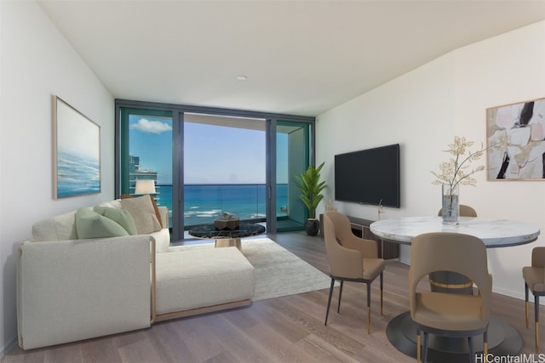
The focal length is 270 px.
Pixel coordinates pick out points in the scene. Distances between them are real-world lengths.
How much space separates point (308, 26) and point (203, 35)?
1.06 meters

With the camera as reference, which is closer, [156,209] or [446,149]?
[446,149]

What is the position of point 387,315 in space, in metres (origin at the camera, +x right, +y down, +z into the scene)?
(0.98, 1.15, 2.33)

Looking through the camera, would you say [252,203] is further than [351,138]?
Yes

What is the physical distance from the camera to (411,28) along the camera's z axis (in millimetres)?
2674

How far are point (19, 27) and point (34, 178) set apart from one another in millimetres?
1119

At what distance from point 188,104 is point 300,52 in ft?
9.54

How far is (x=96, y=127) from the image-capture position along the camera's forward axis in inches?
149

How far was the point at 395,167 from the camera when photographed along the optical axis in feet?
12.9

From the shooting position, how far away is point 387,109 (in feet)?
13.7

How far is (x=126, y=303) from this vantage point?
6.66 ft

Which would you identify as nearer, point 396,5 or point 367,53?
point 396,5

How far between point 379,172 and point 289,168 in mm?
2686

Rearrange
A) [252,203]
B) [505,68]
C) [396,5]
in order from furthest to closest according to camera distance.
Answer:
1. [252,203]
2. [505,68]
3. [396,5]

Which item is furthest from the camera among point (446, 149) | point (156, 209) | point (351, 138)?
point (351, 138)

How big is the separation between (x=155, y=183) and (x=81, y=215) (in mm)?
3333

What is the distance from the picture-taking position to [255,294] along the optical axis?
9.16 ft

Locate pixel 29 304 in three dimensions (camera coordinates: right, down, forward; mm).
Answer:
(-1606, 816, 1806)

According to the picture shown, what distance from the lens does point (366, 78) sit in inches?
159

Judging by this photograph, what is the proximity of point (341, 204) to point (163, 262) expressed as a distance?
3716 mm

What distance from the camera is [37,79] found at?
2236 millimetres

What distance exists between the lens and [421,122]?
3.62 meters

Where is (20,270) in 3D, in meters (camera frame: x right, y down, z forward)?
(-1.66, 0.59, 1.79)
